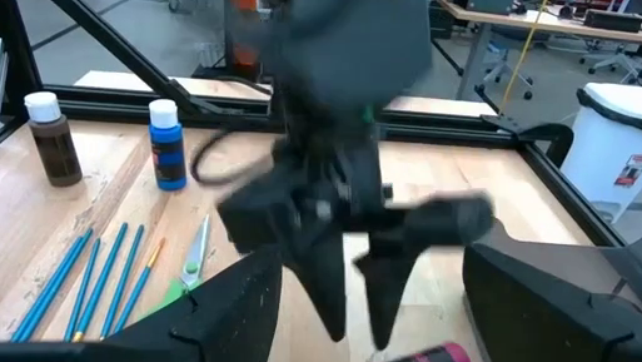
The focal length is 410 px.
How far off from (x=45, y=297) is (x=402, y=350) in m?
0.294

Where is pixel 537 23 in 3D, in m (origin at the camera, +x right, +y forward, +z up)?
(1.045, 1.918, 0.760)

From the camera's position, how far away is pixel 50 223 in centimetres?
40.4

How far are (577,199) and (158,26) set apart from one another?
3790 millimetres

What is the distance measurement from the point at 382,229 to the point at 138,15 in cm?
423.8

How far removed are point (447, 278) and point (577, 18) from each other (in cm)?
240.2

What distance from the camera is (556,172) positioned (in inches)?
21.64

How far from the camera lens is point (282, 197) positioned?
0.629 feet

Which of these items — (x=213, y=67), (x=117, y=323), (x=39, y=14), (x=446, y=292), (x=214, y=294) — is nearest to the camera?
(x=214, y=294)

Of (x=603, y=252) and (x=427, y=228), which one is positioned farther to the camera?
(x=603, y=252)

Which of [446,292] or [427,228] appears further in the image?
[446,292]

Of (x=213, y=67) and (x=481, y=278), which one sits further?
(x=213, y=67)

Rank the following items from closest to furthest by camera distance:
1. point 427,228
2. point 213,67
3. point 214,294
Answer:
point 214,294
point 427,228
point 213,67

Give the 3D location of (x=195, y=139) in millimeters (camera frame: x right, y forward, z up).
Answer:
(-172, 563, 57)

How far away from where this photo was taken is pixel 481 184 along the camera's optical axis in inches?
21.11

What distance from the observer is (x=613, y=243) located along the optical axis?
426 mm

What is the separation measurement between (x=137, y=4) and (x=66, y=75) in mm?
1807

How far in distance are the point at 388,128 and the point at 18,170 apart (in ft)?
1.568

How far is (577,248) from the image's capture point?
0.360 metres

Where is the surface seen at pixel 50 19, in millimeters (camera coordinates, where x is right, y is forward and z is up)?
(-2234, 3411, 1335)

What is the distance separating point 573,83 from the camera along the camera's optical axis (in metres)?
3.633

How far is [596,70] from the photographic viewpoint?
4.003m

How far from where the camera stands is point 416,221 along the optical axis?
0.200m
